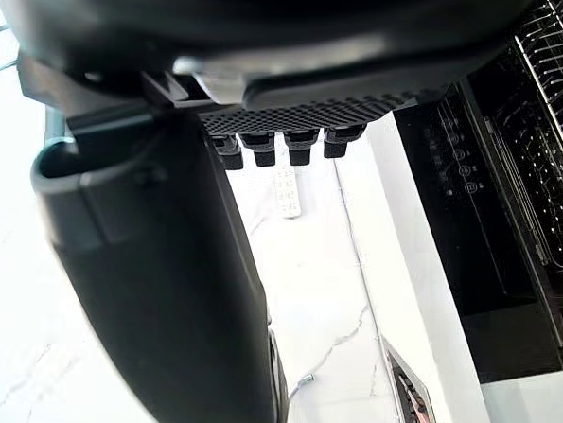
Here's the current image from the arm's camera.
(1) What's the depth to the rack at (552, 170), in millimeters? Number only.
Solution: 395
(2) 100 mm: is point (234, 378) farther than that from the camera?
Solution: no
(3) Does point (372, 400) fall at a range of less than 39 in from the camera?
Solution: yes
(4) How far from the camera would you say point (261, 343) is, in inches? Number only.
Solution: 3.0
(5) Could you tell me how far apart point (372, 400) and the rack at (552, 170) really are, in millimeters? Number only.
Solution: 439
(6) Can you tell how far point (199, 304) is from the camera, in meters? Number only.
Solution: 0.060
